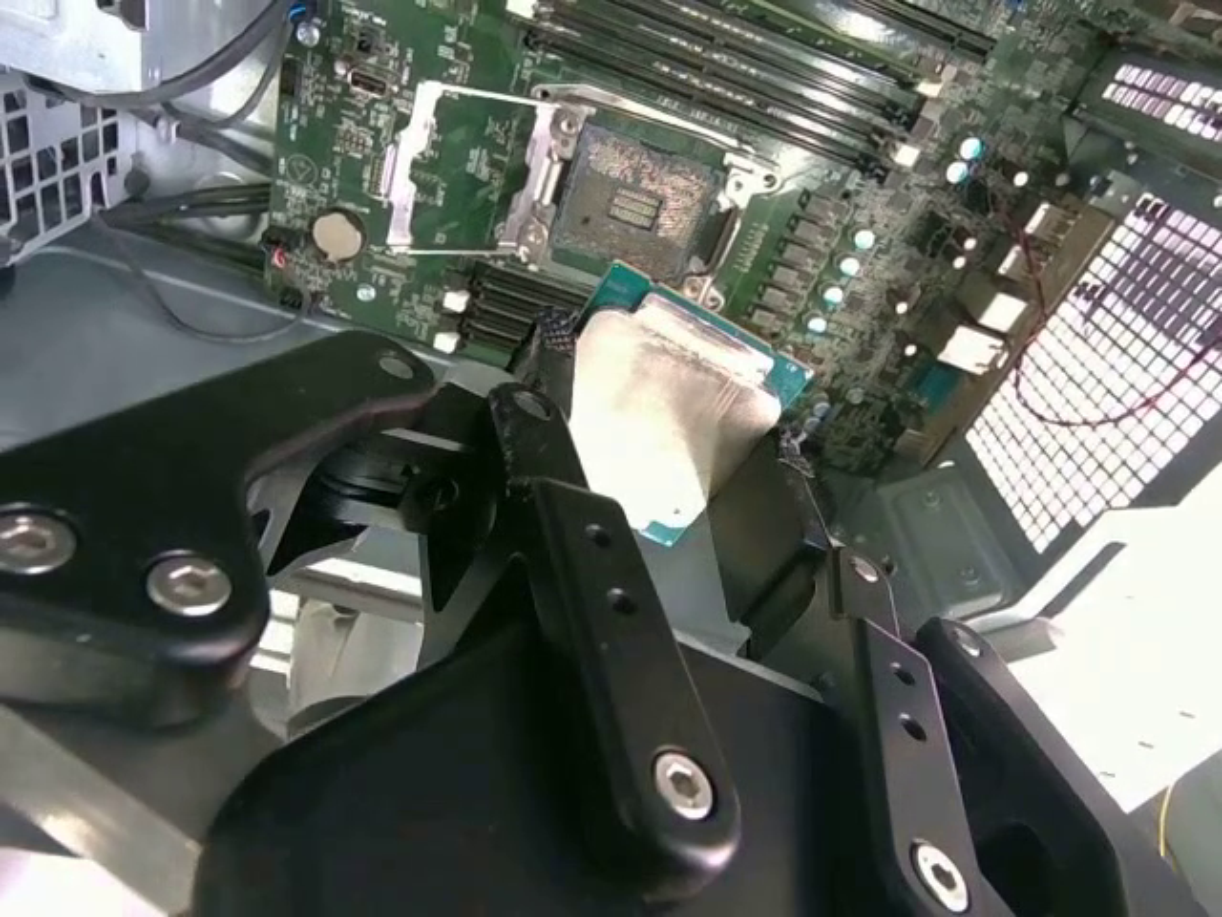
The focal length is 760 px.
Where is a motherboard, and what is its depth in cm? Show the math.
Position in the image: (821, 167)
Edge pixels: (268, 237), (1058, 237)
Size in the image = 1058 - 268 = 790 px
Actual size ≈ 31.8 cm
Distance from the camera = focal length · actual size / size in the image = 760 · 31.8 / 790 = 30.6 cm
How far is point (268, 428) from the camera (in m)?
0.08
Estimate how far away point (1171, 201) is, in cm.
25.2
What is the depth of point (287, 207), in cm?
31.2
